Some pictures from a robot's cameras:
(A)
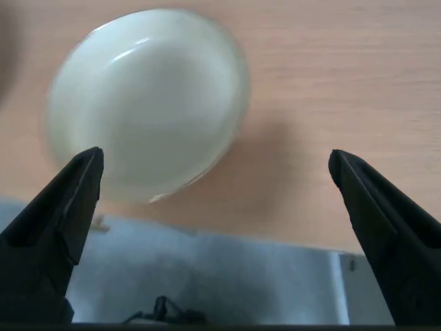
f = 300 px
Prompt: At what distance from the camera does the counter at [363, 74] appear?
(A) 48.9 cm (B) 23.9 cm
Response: B

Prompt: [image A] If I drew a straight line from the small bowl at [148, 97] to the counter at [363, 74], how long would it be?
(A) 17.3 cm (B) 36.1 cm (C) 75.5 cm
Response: A

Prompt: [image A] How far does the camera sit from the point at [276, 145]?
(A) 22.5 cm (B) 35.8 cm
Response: A

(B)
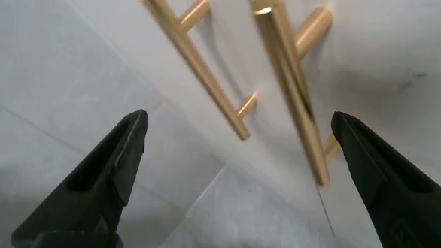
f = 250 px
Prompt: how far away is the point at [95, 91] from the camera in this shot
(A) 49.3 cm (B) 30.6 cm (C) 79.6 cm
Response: A

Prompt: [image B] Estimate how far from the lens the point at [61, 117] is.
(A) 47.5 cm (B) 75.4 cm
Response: A

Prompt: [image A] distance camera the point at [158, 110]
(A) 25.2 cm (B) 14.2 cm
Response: A

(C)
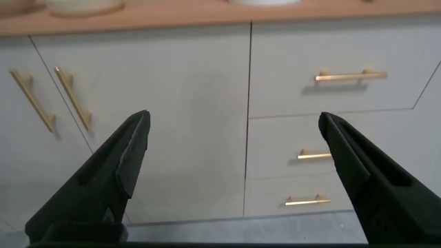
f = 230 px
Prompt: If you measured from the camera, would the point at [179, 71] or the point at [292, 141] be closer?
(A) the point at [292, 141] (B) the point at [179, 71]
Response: B

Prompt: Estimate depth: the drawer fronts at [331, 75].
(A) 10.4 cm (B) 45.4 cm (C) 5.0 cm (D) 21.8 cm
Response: B

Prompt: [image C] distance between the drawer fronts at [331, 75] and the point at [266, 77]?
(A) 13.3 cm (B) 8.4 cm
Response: A

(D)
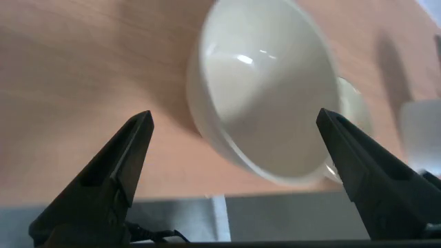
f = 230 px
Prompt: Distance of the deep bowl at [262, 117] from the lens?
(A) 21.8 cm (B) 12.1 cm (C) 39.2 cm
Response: A

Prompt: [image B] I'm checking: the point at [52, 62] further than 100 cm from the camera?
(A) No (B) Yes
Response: A

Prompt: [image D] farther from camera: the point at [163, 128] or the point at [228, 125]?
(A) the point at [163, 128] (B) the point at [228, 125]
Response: B

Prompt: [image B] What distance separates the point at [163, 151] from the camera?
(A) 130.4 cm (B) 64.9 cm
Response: B

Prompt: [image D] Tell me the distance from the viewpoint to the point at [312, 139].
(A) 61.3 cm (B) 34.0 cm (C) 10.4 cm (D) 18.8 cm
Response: D

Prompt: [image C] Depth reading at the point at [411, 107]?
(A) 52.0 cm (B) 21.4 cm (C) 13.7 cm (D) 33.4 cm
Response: A

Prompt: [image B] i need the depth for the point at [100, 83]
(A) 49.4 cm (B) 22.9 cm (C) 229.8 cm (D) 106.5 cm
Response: A

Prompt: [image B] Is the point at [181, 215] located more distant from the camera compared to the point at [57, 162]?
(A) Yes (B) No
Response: A

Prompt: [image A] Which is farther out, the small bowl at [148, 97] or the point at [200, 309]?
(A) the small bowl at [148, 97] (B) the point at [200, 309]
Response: B

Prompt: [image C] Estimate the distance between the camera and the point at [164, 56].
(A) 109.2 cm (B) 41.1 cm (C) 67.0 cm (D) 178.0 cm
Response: B

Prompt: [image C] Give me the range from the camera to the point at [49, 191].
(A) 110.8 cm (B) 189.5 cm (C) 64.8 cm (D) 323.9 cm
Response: C

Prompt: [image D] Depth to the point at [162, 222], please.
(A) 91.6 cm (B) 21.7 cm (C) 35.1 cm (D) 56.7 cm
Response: A

